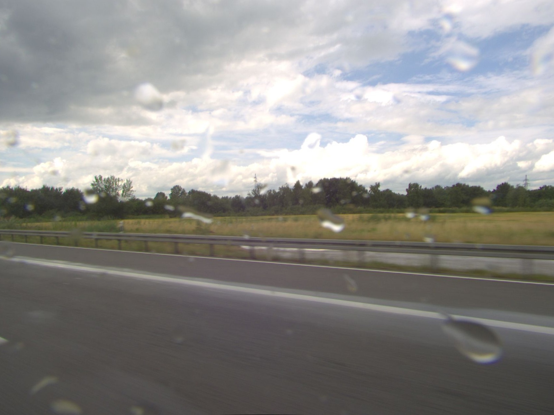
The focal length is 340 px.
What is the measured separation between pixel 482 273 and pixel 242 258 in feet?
23.5

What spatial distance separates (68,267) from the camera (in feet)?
31.2

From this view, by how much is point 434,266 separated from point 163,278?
713 centimetres

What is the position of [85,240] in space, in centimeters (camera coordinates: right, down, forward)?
(-1092, 182, 1886)

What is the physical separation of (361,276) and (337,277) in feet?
1.86

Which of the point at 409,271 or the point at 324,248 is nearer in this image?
the point at 409,271

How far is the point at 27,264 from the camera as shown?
34.0 ft

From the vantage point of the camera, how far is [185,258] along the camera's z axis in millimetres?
11674

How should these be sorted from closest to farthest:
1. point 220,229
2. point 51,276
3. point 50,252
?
point 51,276
point 50,252
point 220,229

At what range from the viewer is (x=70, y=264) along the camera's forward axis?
33.4 ft

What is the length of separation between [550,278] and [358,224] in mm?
25985

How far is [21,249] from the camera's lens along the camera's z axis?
1480cm

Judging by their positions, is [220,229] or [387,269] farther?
[220,229]

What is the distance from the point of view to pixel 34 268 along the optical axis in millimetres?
9299

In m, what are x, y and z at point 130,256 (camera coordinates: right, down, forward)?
(-5.35, 1.73, 12.13)

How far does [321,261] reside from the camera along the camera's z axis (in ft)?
37.5

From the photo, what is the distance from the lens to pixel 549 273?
8993 mm

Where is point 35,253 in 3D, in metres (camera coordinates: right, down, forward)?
(-9.71, 1.78, 13.16)

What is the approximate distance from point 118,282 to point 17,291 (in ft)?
6.18

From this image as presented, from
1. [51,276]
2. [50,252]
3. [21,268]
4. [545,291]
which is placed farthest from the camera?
[50,252]

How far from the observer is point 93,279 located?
25.4ft

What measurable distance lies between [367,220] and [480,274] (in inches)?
1005
